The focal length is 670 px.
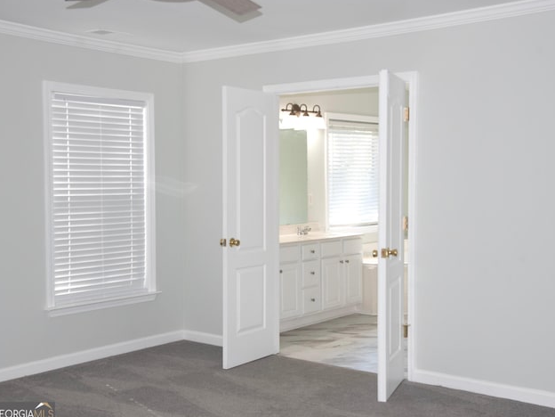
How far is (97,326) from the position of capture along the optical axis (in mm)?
5217

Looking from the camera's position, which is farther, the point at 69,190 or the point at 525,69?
the point at 69,190

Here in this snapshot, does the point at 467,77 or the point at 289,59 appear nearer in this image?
the point at 467,77

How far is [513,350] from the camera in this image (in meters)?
4.24

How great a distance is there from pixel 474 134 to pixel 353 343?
224 cm

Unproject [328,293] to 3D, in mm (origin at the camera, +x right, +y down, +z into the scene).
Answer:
(508, 843, 6601)

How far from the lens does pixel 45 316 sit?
4865 millimetres

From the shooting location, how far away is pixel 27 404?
4.15m

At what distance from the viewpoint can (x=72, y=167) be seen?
16.5ft

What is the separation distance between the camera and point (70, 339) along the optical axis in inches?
198

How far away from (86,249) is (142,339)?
95 cm

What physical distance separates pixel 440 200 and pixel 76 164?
2.70 m

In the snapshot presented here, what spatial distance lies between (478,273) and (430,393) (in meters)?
0.84

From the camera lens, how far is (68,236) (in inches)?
197

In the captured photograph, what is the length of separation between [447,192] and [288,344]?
2074mm

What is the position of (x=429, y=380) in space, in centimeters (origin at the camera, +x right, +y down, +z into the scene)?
(103, 117, 454)

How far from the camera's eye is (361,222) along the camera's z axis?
7.68 m

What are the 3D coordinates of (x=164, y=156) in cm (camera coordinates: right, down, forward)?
(-96, -44, 567)

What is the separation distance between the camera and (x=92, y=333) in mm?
5182

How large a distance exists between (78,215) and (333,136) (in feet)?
10.5
